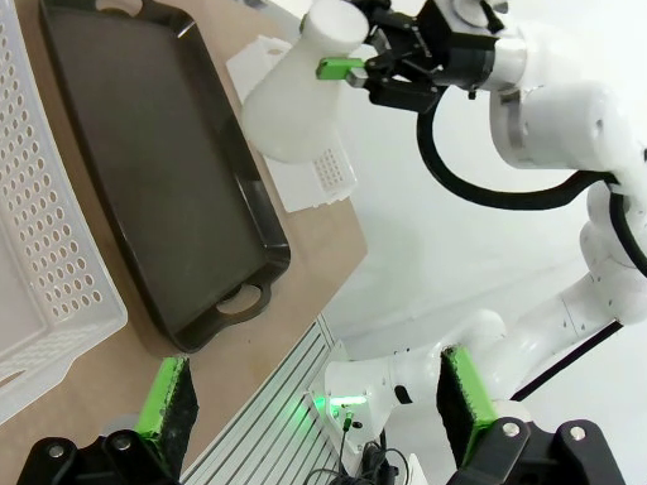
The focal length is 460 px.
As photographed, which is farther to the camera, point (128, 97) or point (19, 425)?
point (128, 97)

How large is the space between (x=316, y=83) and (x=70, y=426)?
34.7 centimetres

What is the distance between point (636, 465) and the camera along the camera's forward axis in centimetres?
156.3

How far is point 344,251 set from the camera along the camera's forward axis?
3.029ft

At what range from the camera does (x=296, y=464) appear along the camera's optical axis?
0.79 metres

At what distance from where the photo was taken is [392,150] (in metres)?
1.69

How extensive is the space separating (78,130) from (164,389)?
1.075 ft

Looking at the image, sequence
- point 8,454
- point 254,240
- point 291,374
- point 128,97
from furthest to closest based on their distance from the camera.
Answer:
point 291,374 → point 254,240 → point 128,97 → point 8,454

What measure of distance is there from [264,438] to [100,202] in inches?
20.58

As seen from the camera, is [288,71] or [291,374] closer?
[288,71]

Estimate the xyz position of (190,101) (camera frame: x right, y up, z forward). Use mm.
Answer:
(-172, 183, 557)

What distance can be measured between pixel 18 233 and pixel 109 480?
0.27m

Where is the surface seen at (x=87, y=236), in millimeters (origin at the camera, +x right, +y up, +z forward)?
(-150, 3, 265)

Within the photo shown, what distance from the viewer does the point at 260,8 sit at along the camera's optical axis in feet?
3.79

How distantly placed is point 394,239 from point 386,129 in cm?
43.6

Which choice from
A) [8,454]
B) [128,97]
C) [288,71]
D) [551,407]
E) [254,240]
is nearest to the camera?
[8,454]

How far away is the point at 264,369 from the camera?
53.9cm

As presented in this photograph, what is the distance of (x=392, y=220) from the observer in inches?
70.19

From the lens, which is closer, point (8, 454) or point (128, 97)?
point (8, 454)

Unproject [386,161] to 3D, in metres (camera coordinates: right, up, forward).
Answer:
(0.239, 0.308, 1.709)

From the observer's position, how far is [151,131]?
1.524 ft

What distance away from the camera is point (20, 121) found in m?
0.25

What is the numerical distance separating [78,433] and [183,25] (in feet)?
1.72
